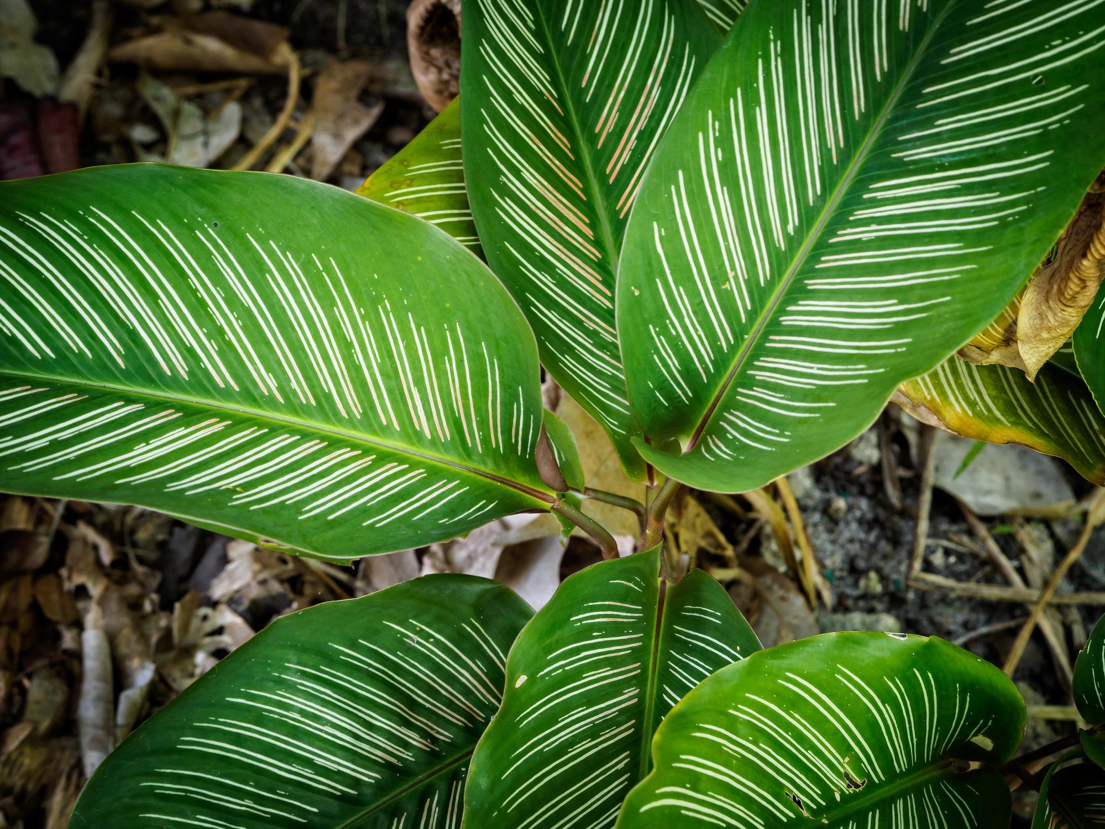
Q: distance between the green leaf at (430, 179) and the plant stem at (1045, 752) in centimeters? 38.4
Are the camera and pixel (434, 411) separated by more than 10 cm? yes
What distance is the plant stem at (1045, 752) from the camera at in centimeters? 36.5
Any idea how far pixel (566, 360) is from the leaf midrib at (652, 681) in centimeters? 14.0
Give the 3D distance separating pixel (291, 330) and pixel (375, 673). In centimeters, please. 14.2
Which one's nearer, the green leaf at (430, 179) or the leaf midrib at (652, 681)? leaf midrib
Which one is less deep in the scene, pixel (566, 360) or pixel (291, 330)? pixel (291, 330)
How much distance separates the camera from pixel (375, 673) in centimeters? 33.6
